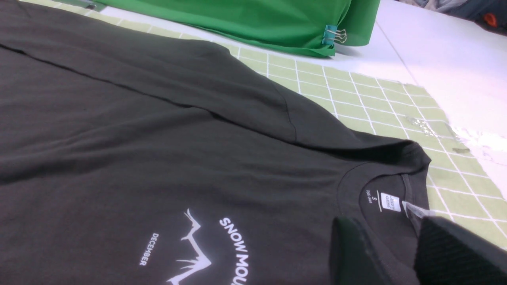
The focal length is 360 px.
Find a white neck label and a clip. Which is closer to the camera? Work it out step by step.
White neck label: pixel (390, 201), depth ≈ 36.8 cm
Clip: pixel (331, 35), depth ≈ 64.4 cm
Depths: 36.8 < 64.4
Closer to the camera: white neck label
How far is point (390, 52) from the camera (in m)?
0.776
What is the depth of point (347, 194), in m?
0.363
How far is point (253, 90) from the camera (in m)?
0.462
